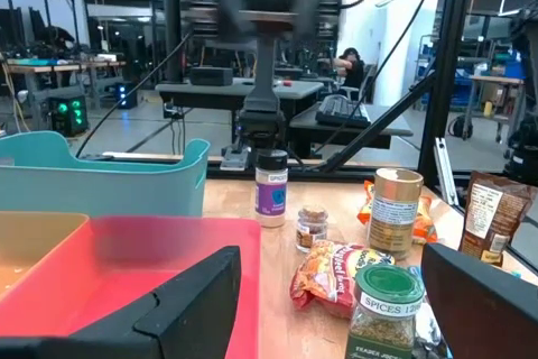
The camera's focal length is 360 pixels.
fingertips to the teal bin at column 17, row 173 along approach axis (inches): 10.1
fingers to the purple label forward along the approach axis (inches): 15.8
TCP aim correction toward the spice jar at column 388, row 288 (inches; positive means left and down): [-1.8, 3.0]
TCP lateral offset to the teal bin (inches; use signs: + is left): 11.7
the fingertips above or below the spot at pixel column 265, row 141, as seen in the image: below
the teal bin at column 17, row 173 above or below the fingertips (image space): above
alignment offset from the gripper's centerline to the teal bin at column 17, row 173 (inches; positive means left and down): [11.7, 2.1]
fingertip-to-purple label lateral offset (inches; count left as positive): 2.0
